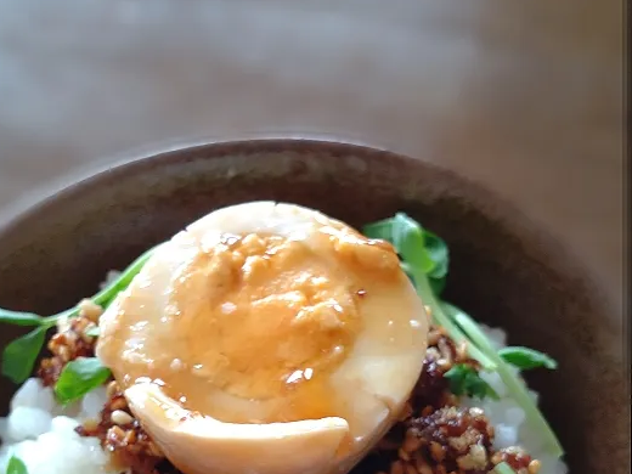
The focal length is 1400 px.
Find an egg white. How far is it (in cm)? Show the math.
Position in the image: (263, 422)
Opposite edges: (102, 336), (404, 401)
Size in the image = √((404 - 102)² + (401 - 336)²) = 309 px
Actual size ≈ 4.2 cm
Depth = focal length × actual size / size in the image = 1400 × 4.2 / 309 = 19.0 cm
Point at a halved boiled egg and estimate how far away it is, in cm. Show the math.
Position in the image: (267, 348)
Opposite edges: (102, 360), (428, 328)
Size in the image = √((428 - 102)² + (360 - 328)²) = 328 px
Actual size ≈ 4.5 cm
Depth = focal length × actual size / size in the image = 1400 × 4.5 / 328 = 19.2 cm
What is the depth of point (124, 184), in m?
0.228
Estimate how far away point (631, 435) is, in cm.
21.0
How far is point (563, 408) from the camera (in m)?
0.224
